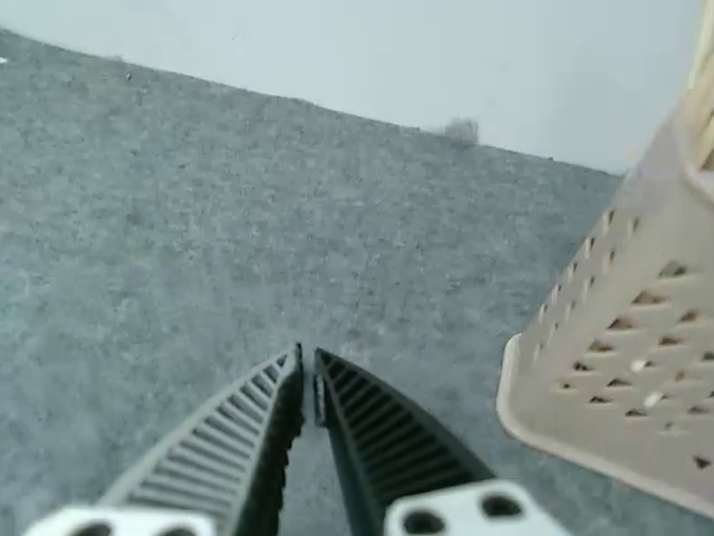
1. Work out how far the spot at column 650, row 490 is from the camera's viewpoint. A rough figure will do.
25 cm from the camera.
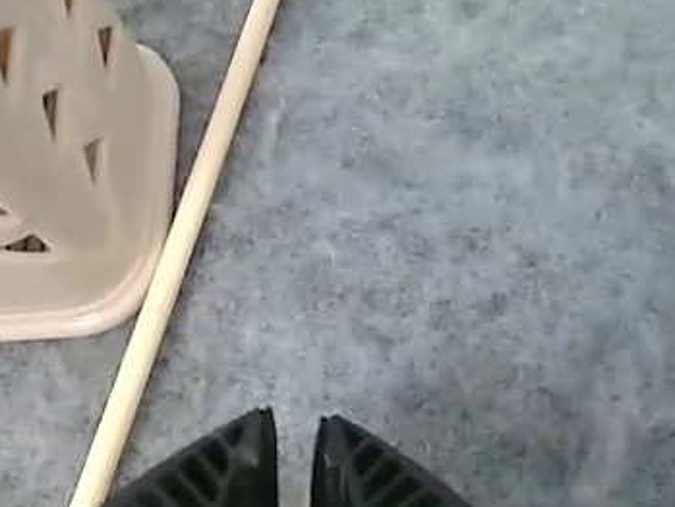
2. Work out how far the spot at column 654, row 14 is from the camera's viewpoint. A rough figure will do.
21 cm from the camera.
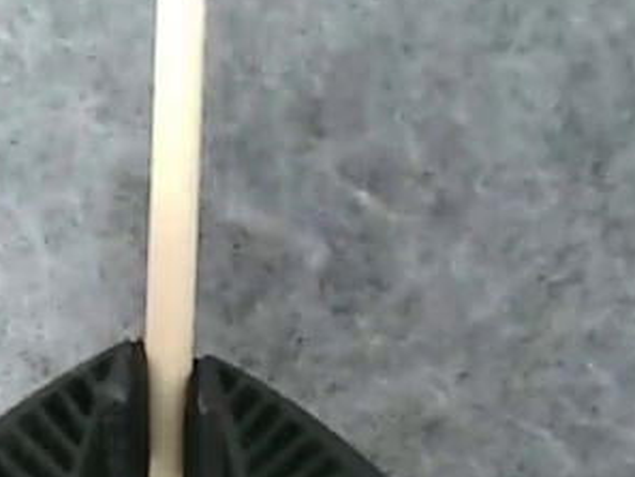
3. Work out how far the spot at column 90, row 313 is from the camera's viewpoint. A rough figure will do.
15 cm from the camera.
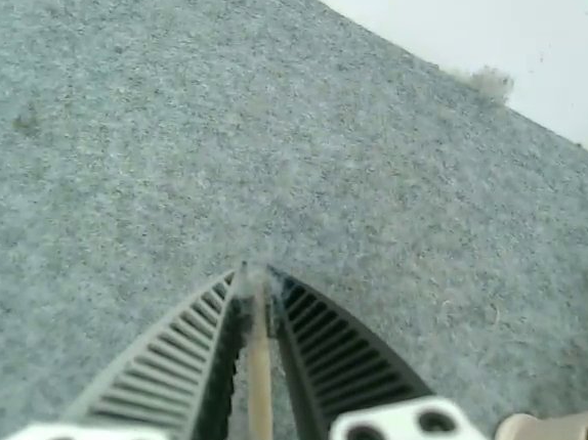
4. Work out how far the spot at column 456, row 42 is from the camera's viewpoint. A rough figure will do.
31 cm from the camera.
